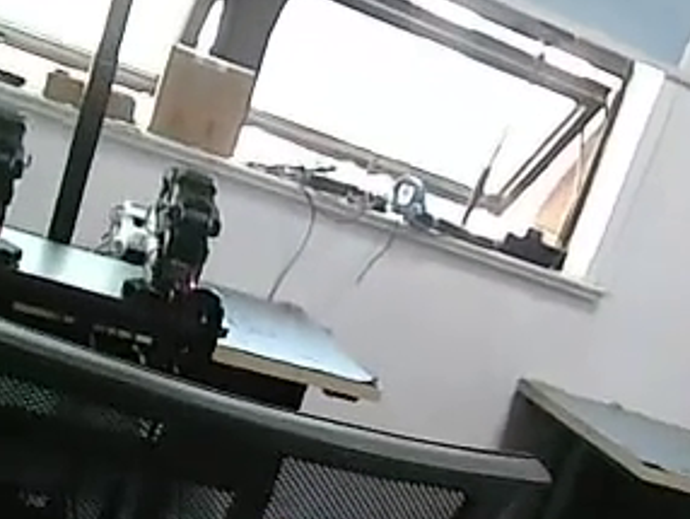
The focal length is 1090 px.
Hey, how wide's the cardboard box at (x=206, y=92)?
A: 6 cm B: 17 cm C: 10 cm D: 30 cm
B
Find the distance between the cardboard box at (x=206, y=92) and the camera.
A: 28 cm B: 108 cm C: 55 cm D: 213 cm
D
